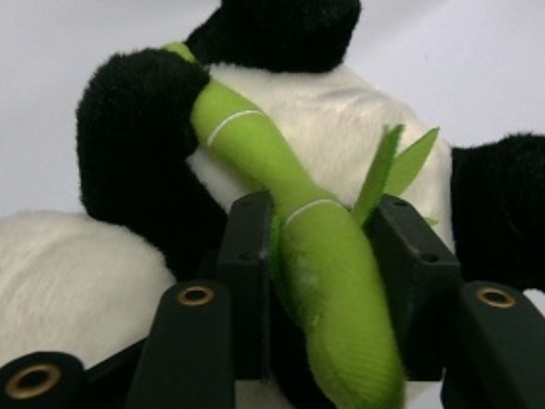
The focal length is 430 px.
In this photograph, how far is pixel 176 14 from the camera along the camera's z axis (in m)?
0.300

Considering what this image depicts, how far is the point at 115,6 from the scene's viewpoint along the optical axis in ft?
0.994

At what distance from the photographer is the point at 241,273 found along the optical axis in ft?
0.245

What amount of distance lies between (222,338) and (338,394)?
0.082 feet

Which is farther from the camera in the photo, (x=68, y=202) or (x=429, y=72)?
(x=429, y=72)

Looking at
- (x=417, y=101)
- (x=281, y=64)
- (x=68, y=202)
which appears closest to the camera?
(x=281, y=64)

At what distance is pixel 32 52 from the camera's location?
0.926ft

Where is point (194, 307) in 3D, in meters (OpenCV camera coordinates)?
(-0.012, 0.016, 0.069)

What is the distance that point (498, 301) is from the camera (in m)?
0.072

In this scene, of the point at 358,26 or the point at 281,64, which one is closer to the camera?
the point at 281,64

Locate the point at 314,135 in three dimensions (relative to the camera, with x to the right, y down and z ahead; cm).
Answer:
(1.3, -2.2, 13.4)

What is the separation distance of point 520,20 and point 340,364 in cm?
32.7

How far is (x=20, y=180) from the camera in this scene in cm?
23.7

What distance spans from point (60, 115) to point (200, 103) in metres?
0.169

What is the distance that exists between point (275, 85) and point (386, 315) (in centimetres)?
9.1

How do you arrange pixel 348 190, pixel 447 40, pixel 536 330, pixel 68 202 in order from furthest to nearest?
pixel 447 40 → pixel 68 202 → pixel 348 190 → pixel 536 330

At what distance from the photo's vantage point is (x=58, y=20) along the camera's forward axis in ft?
0.971

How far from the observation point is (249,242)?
81 mm

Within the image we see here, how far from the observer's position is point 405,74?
0.912 ft

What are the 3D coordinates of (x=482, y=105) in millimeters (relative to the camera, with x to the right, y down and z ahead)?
(133, -62, 266)

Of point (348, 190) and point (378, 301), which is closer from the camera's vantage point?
point (378, 301)
